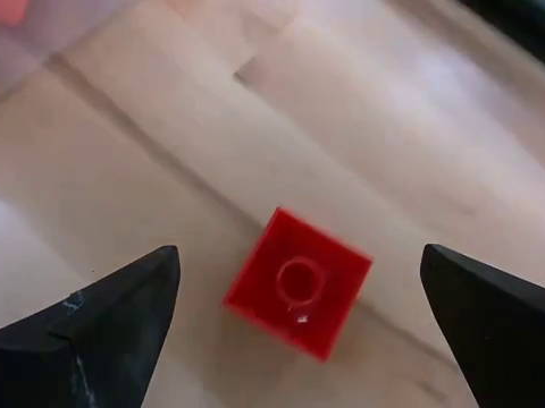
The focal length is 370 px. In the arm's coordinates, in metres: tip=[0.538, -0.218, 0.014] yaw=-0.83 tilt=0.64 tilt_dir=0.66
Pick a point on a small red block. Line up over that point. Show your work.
Small red block: at (299, 281)
Where the gripper would land: (310, 263)
Offset right in the picture ~ -0.003 m
Offset up in the picture ~ -0.005 m
Picture right, in the arm's axes = (cos(yaw), sin(yaw)) = (cos(-0.83), sin(-0.83)) = (0.675, -0.738)
Picture up, in the arm's axes = (-sin(yaw), cos(yaw)) = (0.738, 0.675)
Move = offset right * picture right + offset up * picture up = -0.003 * (0.675, -0.738) + (-0.005) * (0.738, 0.675) = (-0.006, -0.001) m
Target = tip + move = (0.538, -0.218) + (-0.006, -0.001) = (0.532, -0.219) m
Length of the move = sqrt((-0.006)**2 + (-0.001)**2) = 0.006 m
Already lined up (within 0.02 m)? 0.006 < 0.02, so yes
